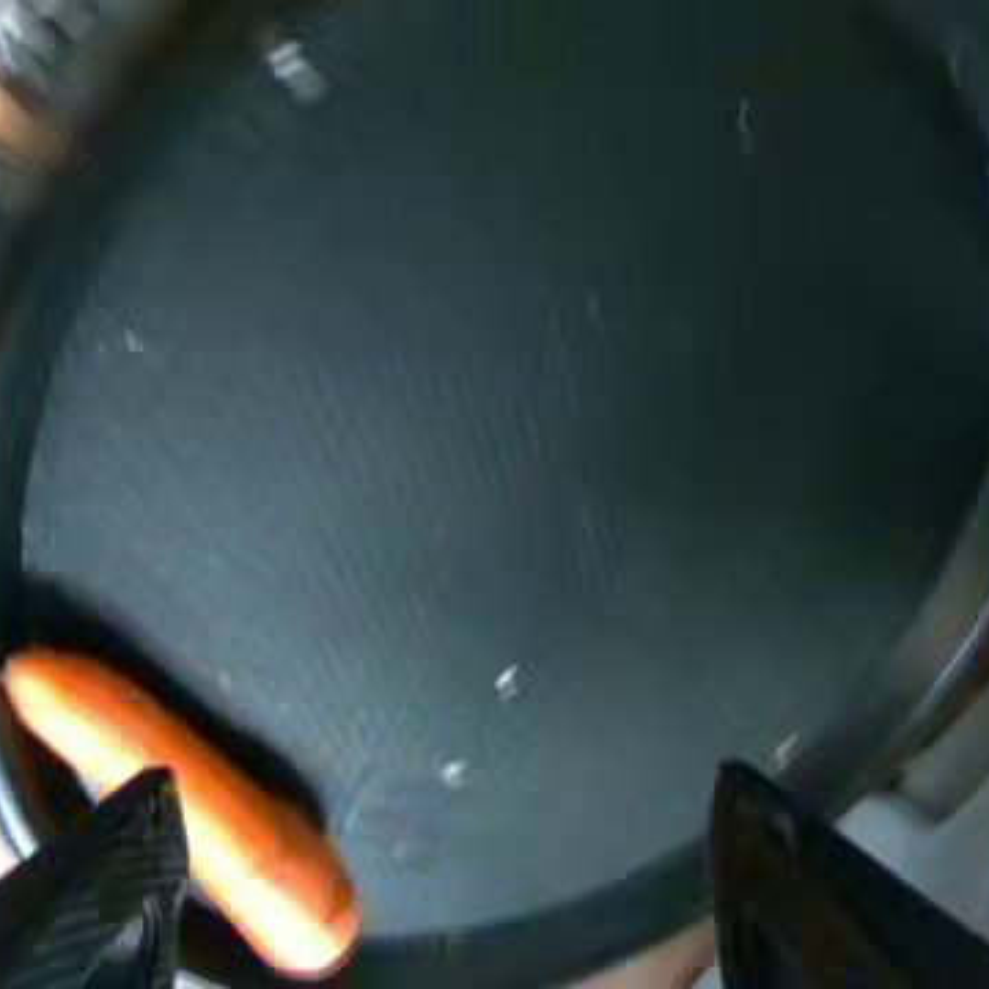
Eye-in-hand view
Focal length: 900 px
can u tell if the carrot is left or right of gripper
left
How far to go forward till I'm level with the carrot?
approximately 95mm
Does the robot need to move its hand up or down, as its camera sees things, to point at the carrot?
down
